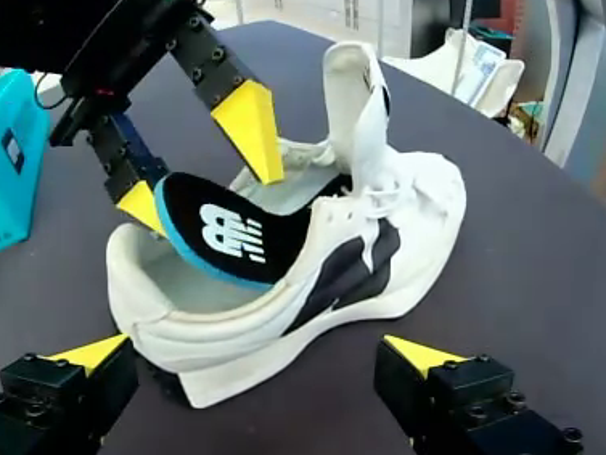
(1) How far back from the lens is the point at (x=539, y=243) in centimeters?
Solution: 28.5 centimetres
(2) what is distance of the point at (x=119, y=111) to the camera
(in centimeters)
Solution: 15.3 centimetres
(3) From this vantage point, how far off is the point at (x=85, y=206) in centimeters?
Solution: 33.5 centimetres
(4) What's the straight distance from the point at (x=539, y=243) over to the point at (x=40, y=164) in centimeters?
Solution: 66.2 centimetres
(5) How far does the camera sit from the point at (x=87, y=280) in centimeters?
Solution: 26.4 centimetres
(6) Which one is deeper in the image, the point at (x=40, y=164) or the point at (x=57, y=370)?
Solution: The point at (x=40, y=164)
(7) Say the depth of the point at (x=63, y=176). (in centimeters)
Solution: 38.0 centimetres
